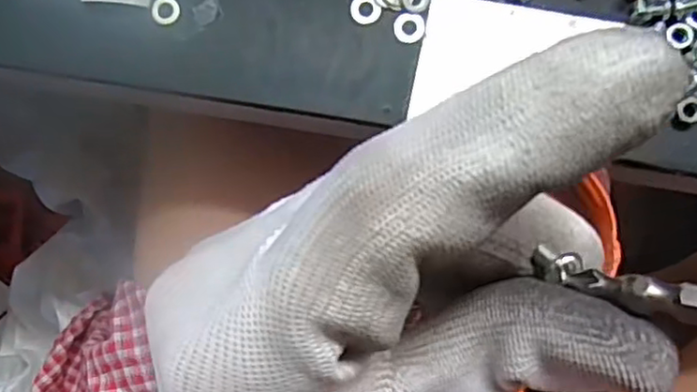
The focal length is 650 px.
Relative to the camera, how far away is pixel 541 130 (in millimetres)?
89

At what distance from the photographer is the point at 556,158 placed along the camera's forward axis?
89 millimetres

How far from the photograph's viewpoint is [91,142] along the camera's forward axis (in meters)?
0.471

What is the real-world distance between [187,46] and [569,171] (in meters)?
0.219

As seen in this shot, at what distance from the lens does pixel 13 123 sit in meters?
0.468

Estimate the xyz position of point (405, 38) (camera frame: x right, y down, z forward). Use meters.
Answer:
(0.021, -0.061, 0.277)

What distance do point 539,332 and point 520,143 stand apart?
4.3cm

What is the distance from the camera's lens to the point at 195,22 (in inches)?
10.97

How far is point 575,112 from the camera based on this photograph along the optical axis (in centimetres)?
9.0

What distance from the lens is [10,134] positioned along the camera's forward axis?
47.6 centimetres

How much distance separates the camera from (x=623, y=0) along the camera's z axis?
27.9cm

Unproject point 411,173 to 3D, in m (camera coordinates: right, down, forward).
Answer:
(0.008, -0.003, 0.089)

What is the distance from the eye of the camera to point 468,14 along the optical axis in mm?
276

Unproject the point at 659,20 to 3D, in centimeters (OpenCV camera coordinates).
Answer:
(11.8, -6.5, 27.7)
